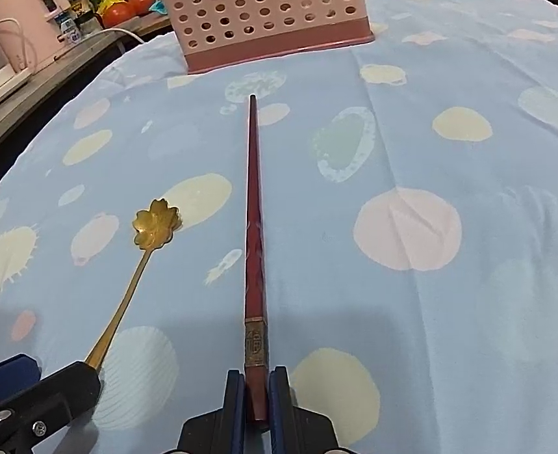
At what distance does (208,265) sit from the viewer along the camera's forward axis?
0.579 feet

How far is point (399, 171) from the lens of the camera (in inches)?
7.46

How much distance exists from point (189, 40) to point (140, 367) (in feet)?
1.056

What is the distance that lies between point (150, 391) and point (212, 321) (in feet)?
0.119

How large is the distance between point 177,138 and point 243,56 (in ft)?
0.434

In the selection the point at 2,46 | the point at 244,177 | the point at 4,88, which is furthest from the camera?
the point at 2,46

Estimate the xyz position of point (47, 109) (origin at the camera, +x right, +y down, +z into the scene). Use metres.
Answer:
(-0.353, -0.195, 0.534)

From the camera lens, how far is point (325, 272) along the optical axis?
155 mm

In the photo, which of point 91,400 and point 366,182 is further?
point 366,182

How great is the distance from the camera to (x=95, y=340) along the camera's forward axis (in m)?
0.161

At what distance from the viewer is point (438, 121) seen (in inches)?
8.41

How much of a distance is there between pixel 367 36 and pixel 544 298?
30.4 cm

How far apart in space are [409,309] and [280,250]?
61 mm

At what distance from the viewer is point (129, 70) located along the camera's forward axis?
1.585 feet

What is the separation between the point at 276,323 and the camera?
14.3 centimetres

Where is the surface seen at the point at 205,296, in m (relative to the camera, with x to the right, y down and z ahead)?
(-0.030, 0.028, 0.162)

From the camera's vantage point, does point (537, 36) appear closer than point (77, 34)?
Yes

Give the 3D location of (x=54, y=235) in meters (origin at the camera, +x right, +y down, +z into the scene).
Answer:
(-0.148, 0.002, 0.238)

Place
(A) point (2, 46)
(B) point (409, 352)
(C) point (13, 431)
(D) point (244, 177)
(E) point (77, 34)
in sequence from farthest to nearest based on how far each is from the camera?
(E) point (77, 34) → (A) point (2, 46) → (D) point (244, 177) → (B) point (409, 352) → (C) point (13, 431)

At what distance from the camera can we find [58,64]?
63.7cm

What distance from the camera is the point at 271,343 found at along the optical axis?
13.8cm

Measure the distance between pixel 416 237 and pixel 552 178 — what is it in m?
0.081
